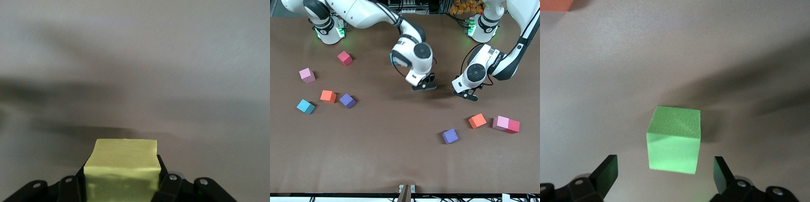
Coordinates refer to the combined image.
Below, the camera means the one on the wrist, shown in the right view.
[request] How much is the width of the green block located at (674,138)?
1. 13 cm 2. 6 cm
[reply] 2. 6 cm
